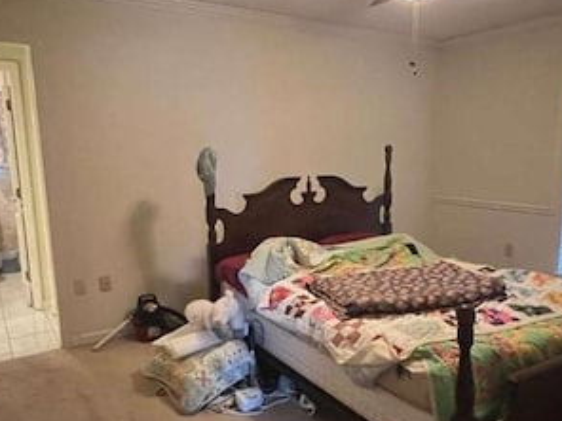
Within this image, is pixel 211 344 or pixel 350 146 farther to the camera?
pixel 350 146

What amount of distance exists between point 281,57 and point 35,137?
1922mm

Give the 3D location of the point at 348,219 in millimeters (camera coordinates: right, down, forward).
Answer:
(544, 83, 3967)

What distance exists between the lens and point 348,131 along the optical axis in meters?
4.54

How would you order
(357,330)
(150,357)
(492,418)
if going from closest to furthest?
(492,418), (357,330), (150,357)

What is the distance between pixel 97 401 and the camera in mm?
2788

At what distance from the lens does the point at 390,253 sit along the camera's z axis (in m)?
3.32

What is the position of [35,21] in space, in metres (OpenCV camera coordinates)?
(-1.53, -1.16, 3.33)

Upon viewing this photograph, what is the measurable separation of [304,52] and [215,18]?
0.79m

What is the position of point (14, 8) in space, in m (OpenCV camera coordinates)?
(-1.62, -1.22, 3.28)

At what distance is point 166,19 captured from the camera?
12.1 ft

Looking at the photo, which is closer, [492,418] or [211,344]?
[492,418]

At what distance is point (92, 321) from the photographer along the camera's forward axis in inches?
143

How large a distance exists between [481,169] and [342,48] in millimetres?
1684

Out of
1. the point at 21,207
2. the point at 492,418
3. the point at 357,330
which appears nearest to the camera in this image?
the point at 492,418

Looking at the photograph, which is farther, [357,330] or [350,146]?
[350,146]

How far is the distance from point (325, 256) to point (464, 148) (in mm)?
2355

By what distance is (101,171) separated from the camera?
142 inches

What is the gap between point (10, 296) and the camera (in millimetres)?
4838

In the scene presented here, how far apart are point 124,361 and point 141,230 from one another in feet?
3.13

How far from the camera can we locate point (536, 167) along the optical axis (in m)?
4.17

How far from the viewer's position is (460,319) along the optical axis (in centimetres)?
157

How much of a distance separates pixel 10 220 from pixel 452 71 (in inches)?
195
